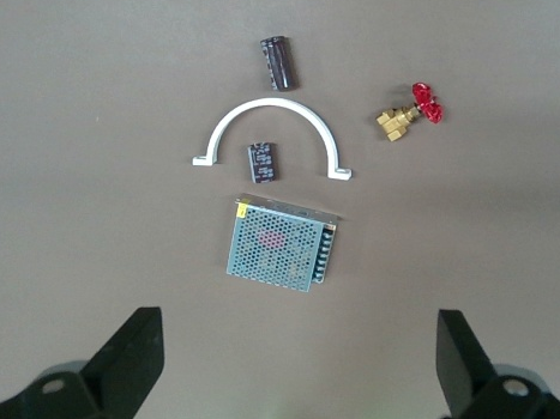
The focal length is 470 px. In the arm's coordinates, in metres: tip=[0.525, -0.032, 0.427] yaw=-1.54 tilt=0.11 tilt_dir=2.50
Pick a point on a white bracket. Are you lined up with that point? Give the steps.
White bracket: pixel (337, 172)
Where the gripper would land: (345, 148)
Offset right in the picture ≈ -0.009 m
Offset up in the picture ≈ -0.027 m
Picture right, in the arm's axes = (cos(yaw), sin(yaw)) = (cos(-1.54), sin(-1.54)) = (0.031, -1.000)
Picture up, in the arm's axes = (-sin(yaw), cos(yaw)) = (1.000, 0.031)
Move = offset right × picture right + offset up × picture up = -0.009 × (0.031, -1.000) + (-0.027) × (1.000, 0.031) = (-0.027, 0.008) m
Target = tip + move = (0.525, -0.032) + (-0.027, 0.008) = (0.498, -0.024) m
Length of the move = √((-0.027)² + 0.008²) = 0.028 m
Lined up (within 0.02 m)? 0.028 ≥ 0.02, so no
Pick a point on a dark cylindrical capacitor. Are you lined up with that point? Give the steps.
Dark cylindrical capacitor: pixel (275, 47)
Where the gripper would land: (345, 148)
Offset right in the picture ≈ -0.079 m
Offset up in the picture ≈ 0.125 m
Picture right, in the arm's axes = (cos(yaw), sin(yaw)) = (cos(-1.54), sin(-1.54)) = (0.031, -1.000)
Picture up, in the arm's axes = (-sin(yaw), cos(yaw)) = (1.000, 0.031)
Move = offset right × picture right + offset up × picture up = -0.079 × (0.031, -1.000) + 0.125 × (1.000, 0.031) = (0.123, 0.083) m
Target = tip + move = (0.525, -0.032) + (0.123, 0.083) = (0.648, 0.051) m
Length of the move = √(0.123² + 0.083²) = 0.148 m
Lined up (within 0.02 m)? 0.148 ≥ 0.02, so no
